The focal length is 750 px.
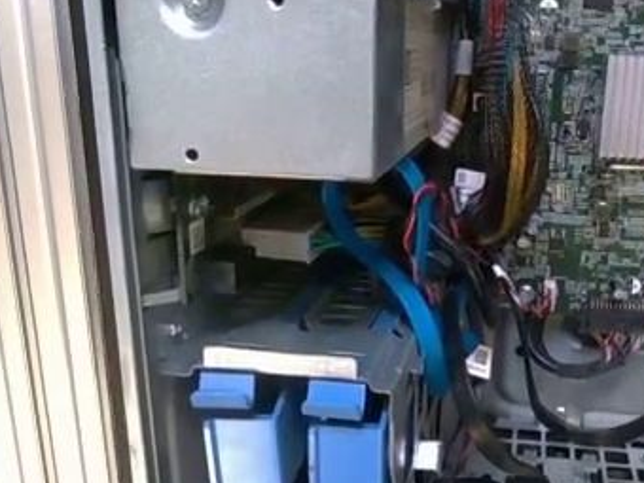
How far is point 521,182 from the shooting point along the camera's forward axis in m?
0.236

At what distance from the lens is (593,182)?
0.302 metres

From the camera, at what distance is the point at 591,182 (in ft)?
0.992

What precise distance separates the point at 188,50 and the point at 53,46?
22.6 cm

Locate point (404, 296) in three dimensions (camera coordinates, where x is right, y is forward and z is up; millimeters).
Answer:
(27, 242, -18)

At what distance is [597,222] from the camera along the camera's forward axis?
0.306m

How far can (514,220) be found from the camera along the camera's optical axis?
9.75 inches

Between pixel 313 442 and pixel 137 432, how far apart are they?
0.048 metres

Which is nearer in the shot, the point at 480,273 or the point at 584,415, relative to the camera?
the point at 480,273

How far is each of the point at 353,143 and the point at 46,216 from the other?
273 millimetres

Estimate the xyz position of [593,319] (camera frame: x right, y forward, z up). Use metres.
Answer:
(0.118, 0.312, -0.034)

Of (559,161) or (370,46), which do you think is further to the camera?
(559,161)

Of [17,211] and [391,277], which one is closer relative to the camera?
[391,277]

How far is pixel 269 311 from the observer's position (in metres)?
0.243

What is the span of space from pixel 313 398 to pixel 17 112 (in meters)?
0.261

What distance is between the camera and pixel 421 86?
237 millimetres

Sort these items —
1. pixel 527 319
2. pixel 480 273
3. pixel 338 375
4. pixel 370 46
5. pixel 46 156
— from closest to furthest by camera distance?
pixel 370 46 < pixel 338 375 < pixel 480 273 < pixel 527 319 < pixel 46 156

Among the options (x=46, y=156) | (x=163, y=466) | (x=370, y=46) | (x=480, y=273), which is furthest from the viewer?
(x=46, y=156)

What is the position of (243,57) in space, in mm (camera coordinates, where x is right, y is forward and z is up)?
(-18, 180, 42)

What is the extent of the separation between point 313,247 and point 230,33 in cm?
9.5

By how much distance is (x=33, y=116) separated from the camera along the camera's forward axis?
1.292 feet

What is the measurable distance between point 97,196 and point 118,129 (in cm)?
1.7

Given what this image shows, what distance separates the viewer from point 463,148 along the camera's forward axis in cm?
30.1
